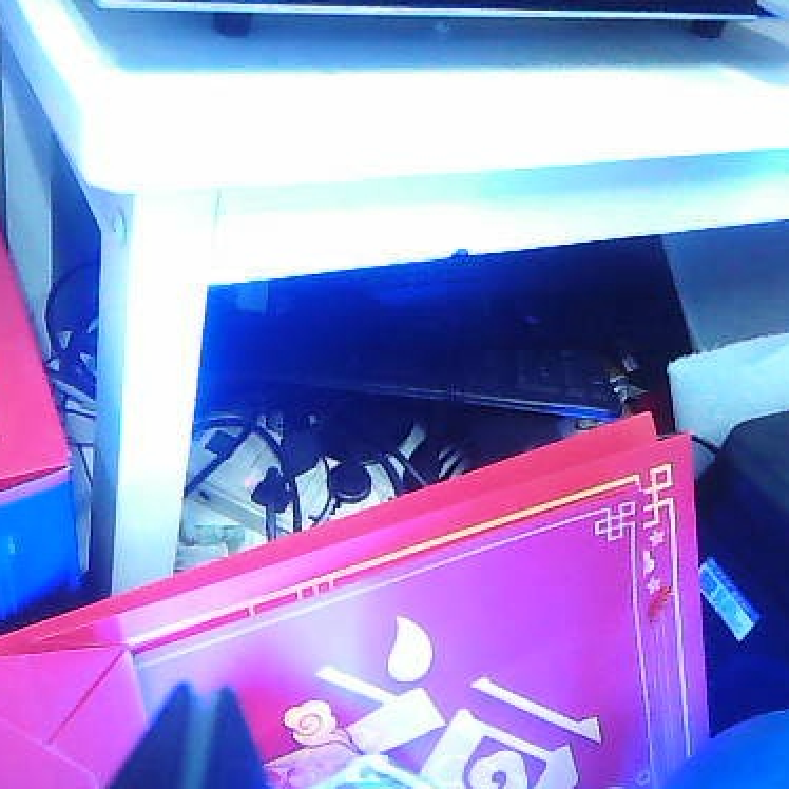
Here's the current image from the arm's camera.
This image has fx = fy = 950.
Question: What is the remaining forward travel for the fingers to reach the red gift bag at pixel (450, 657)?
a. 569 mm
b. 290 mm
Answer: b. 290 mm

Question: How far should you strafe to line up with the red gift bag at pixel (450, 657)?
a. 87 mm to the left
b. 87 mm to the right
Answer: b. 87 mm to the right

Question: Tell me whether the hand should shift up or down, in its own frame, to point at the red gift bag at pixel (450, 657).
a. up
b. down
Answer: b. down

